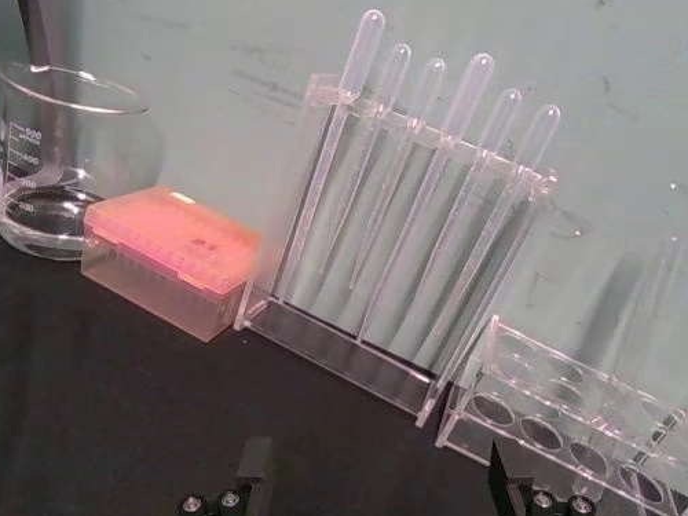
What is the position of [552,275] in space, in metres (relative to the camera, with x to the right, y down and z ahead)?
(0.148, 0.013, 0.381)

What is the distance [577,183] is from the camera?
0.36 metres

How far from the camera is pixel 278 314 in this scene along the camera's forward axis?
0.43m

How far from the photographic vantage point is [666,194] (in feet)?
1.12

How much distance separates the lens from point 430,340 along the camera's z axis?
423 millimetres

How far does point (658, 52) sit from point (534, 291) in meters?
0.17

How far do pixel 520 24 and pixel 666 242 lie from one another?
0.558ft

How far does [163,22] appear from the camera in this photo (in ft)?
1.38

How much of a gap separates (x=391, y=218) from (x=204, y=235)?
0.14 metres

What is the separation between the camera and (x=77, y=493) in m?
0.25

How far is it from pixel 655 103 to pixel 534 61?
78 mm

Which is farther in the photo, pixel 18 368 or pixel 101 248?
pixel 101 248

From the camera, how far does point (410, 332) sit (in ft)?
1.40

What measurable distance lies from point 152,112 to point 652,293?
1.316ft

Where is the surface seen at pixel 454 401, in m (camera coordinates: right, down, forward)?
(0.080, 0.103, 0.384)

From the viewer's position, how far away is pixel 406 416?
37.4 centimetres

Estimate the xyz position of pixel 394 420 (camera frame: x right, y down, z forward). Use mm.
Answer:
(34, 111, 366)

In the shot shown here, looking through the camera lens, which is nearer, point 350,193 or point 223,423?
point 223,423

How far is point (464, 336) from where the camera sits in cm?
37.2

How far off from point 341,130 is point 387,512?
0.816 ft

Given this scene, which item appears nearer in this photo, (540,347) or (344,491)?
(344,491)
